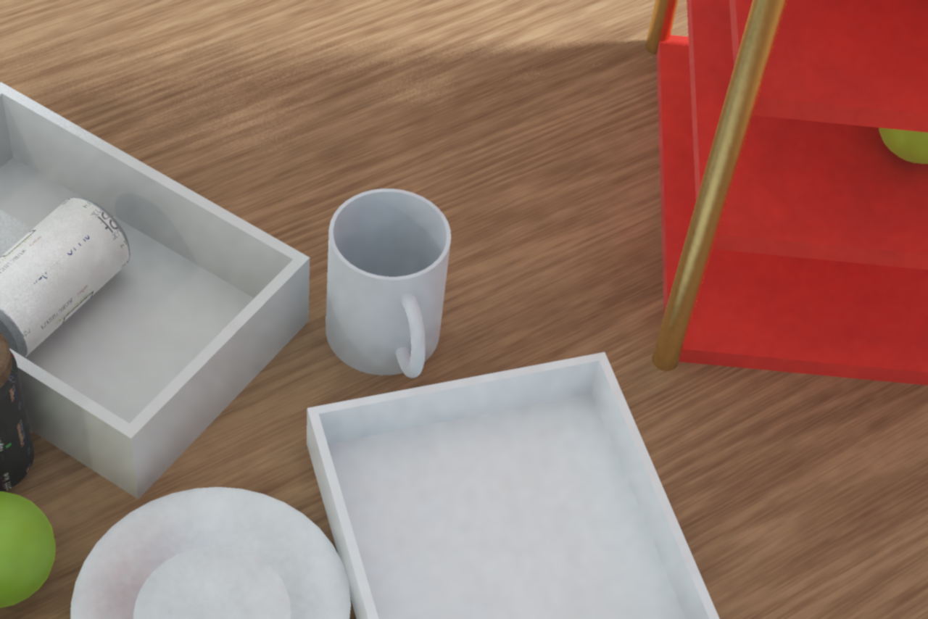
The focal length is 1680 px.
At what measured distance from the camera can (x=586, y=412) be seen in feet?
4.127

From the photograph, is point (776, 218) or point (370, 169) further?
point (370, 169)

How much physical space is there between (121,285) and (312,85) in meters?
0.272

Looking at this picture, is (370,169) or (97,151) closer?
(97,151)

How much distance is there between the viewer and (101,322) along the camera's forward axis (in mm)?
1273

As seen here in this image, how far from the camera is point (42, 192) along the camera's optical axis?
4.429 ft

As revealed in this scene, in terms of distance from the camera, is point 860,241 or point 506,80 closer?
point 860,241

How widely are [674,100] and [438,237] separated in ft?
1.070

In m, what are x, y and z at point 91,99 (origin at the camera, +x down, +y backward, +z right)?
(-0.177, -1.425, -0.315)

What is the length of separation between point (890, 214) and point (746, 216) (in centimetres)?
10.7

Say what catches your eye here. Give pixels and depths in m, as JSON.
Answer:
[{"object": "mug", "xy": [385, 306], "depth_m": 1.204}]

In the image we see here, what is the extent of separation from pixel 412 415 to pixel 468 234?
0.201 meters

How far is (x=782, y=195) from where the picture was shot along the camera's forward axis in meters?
1.214

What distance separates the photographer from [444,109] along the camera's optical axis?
1453 millimetres

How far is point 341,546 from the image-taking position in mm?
1147

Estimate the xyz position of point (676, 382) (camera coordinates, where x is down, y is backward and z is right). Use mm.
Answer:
(56, -1287, 162)

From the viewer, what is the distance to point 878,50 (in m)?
1.121

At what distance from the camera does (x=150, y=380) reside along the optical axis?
124.3cm
